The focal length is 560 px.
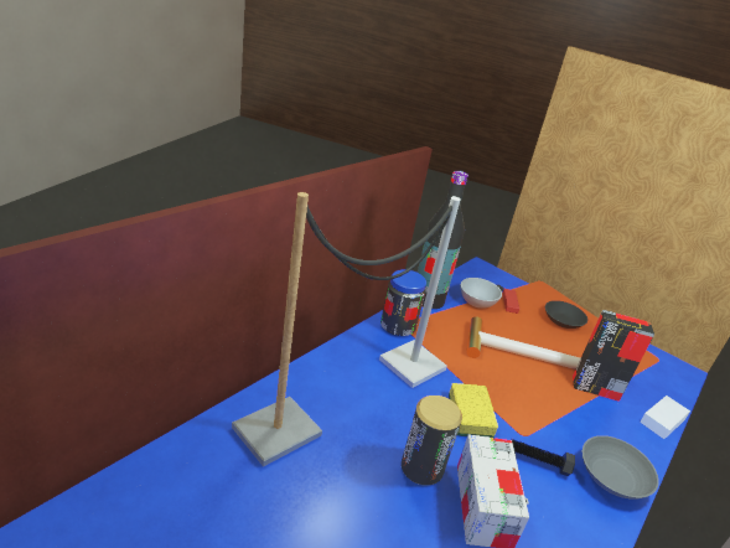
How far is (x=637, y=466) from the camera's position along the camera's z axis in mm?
880

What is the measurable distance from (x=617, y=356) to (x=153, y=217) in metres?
0.837

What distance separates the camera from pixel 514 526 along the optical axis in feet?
2.337

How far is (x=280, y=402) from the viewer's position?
32.01 inches

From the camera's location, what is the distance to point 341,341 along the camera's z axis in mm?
1066

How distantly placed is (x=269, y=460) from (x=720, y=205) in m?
1.122

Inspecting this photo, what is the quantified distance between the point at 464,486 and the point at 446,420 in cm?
11.3

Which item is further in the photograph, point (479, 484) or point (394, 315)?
point (394, 315)

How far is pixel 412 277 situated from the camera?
3.543ft

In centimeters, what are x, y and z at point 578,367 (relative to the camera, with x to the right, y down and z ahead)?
(41.3, 18.1, 105.5)

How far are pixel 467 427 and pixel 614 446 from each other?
25.3 cm

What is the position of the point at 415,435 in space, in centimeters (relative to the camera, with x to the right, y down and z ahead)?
(7.2, 22.6, 77.3)

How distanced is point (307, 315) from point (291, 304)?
0.641 meters

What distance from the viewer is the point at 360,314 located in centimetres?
156.0

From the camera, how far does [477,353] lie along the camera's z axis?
107.4 cm

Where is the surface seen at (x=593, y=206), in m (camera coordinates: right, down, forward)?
(0.595, -0.176, 1.418)

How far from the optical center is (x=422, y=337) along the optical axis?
3.260 ft

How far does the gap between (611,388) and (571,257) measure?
1.805 ft

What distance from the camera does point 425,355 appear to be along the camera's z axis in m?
1.045
